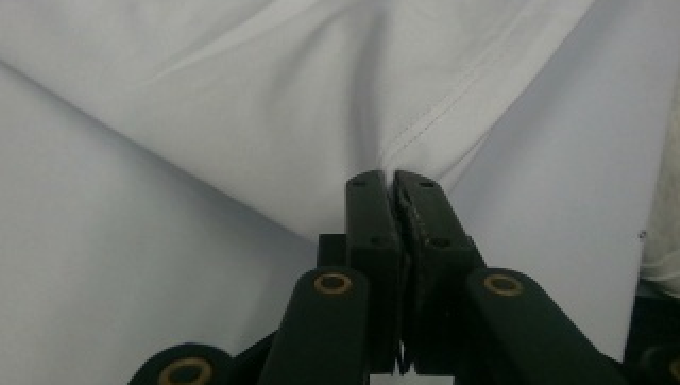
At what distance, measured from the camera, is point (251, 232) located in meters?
0.138

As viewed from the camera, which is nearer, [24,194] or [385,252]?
[385,252]

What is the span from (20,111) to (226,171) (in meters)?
0.086

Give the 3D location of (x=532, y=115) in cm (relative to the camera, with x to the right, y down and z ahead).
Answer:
(6.2, -2.5, 14.6)

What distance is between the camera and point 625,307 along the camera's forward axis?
13.0cm

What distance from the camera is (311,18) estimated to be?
15.1 cm

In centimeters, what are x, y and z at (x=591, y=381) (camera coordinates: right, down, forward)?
(2.7, 2.1, 5.0)

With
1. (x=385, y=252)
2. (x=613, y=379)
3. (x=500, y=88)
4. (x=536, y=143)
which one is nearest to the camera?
(x=613, y=379)

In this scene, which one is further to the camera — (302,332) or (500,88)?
(500,88)

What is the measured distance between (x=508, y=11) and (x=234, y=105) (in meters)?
0.088

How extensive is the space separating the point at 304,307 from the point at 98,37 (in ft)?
0.454

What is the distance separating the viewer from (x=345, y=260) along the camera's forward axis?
0.278ft

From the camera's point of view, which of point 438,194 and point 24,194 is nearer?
point 438,194

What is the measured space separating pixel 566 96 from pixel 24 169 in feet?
0.590

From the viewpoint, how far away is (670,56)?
0.489ft

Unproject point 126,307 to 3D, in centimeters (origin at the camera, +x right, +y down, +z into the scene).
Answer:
(-6.4, 3.4, 13.9)

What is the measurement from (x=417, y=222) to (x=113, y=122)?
0.373 feet

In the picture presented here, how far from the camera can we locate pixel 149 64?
0.149m

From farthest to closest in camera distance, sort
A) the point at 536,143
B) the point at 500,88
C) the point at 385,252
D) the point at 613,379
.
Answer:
1. the point at 536,143
2. the point at 500,88
3. the point at 385,252
4. the point at 613,379

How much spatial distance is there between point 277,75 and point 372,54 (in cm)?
3.1

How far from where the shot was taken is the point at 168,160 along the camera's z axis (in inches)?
5.72

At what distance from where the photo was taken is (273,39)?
0.150m

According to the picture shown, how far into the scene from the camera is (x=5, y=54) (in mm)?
164
